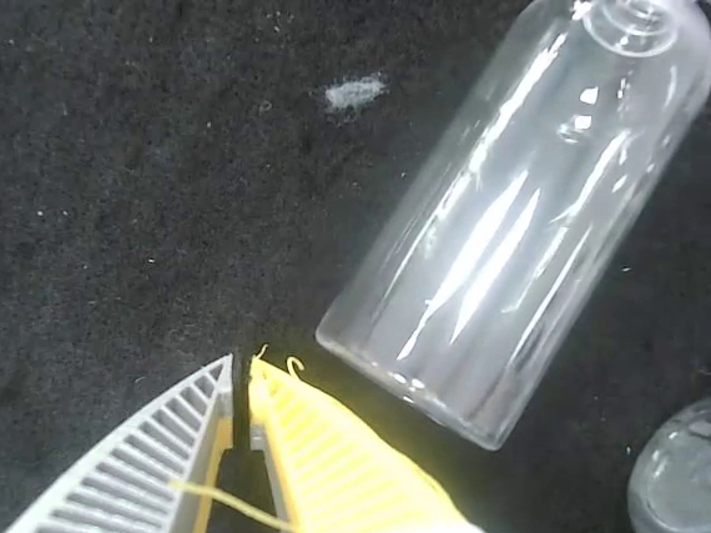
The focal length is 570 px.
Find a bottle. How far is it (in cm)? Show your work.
Pixel: (457, 311)
Opposite edges: (443, 135), (618, 244)
Span in pixels = sqrt((618 - 443)^2 + (244 - 135)^2) = 206 px
Physical span ≈ 5.1 cm
Depth = focal length * physical span / span in pixels = 570 * 5.1 / 206 = 14.1 cm
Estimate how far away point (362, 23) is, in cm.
13.7
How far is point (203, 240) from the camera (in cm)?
13.5
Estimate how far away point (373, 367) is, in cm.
13.4
